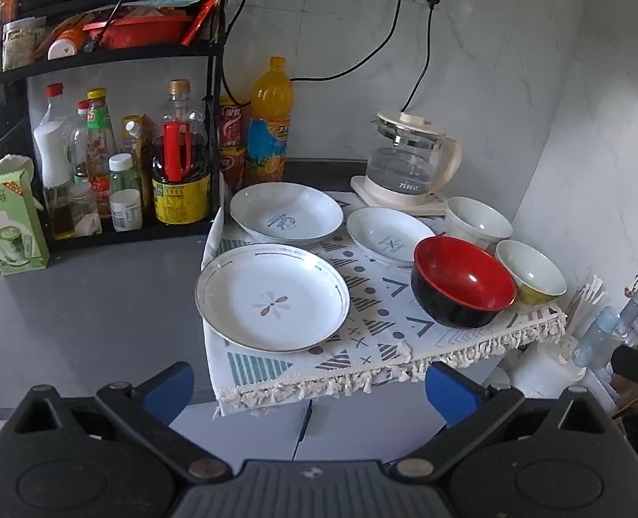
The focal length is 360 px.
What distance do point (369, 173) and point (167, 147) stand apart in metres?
0.430

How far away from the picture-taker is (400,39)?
2.255 ft

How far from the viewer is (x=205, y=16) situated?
1.319ft

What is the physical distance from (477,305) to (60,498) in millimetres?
557

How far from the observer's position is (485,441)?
0.068 meters

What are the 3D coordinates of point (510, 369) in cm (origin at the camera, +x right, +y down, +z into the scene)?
(65.7, 36.6, 104.0)

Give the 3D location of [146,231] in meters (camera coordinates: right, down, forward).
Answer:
(-0.288, -0.049, 0.542)

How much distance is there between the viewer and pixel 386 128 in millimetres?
673

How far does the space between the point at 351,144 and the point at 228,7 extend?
17.19 inches

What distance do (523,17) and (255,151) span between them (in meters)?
0.871

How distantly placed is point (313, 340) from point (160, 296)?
0.734 feet

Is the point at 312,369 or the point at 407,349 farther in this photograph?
the point at 407,349

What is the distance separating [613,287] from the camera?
2.849ft

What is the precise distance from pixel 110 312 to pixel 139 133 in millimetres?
285

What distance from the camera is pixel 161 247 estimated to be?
54.5 cm

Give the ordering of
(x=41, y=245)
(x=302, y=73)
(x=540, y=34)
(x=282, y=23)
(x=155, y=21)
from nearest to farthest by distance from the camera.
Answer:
(x=155, y=21) → (x=41, y=245) → (x=282, y=23) → (x=302, y=73) → (x=540, y=34)

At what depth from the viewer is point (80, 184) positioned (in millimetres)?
473

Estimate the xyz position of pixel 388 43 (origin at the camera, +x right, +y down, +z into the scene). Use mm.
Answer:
(160, -489, 686)

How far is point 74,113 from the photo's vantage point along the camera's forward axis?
502 mm

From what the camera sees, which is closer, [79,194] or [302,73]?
[79,194]

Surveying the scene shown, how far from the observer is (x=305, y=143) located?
0.787 m

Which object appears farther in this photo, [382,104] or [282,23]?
[382,104]

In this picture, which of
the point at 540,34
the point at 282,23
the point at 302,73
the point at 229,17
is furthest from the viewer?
the point at 540,34
